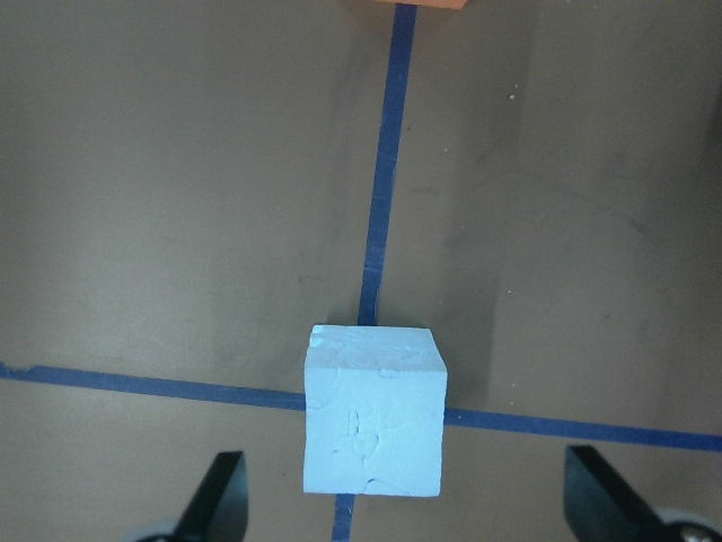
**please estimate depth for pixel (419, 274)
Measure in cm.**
around 26.9 centimetres

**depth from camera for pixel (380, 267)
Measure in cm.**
around 26.8 centimetres

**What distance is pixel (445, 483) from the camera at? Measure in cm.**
around 29.5 centimetres

